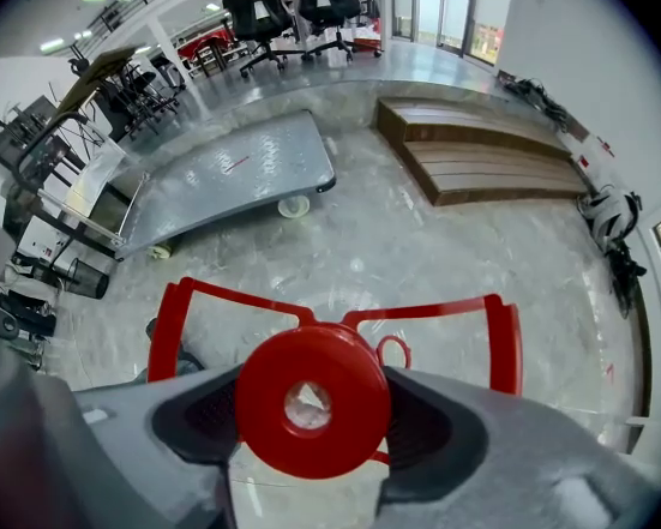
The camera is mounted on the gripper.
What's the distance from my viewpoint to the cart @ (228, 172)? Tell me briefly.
Depth: 62.4 centimetres.

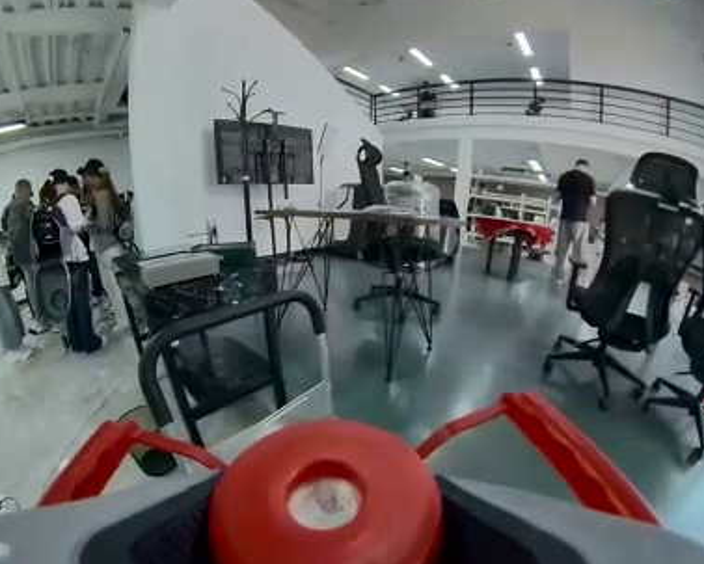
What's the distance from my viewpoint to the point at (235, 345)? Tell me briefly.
Depth: 139.1 centimetres.

